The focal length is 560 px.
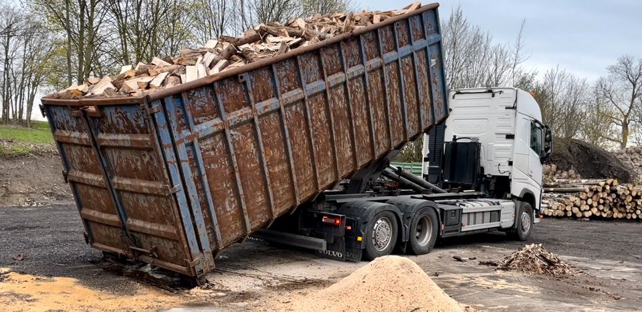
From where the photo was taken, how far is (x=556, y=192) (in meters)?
20.2

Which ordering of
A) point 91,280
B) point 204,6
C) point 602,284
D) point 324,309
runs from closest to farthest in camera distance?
point 324,309 < point 91,280 < point 602,284 < point 204,6

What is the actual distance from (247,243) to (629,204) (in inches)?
536

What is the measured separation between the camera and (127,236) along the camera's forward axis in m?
7.13

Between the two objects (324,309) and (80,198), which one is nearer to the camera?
(324,309)

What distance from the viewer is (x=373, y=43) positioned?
28.2 feet

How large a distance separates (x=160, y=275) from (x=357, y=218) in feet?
9.97

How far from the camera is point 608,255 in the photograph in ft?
36.2

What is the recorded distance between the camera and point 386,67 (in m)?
8.83

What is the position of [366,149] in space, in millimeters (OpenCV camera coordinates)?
(707, -100, 8844)

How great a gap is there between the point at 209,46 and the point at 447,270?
488 centimetres

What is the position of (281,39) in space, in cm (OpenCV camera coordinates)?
(-55, -162, 789)

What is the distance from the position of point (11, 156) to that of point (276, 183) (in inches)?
596

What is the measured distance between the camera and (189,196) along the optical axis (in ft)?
20.8

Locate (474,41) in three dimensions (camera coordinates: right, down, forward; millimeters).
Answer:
(8510, -6322, 31297)

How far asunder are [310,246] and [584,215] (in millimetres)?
12964

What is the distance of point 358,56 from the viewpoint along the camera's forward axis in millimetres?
8383

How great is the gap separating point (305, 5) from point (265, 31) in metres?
17.3

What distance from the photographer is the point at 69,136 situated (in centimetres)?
720

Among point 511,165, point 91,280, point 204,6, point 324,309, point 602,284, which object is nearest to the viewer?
point 324,309

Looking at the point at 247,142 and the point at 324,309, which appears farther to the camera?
the point at 247,142

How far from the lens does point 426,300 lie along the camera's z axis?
17.3ft

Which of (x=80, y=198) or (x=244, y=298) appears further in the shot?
(x=80, y=198)
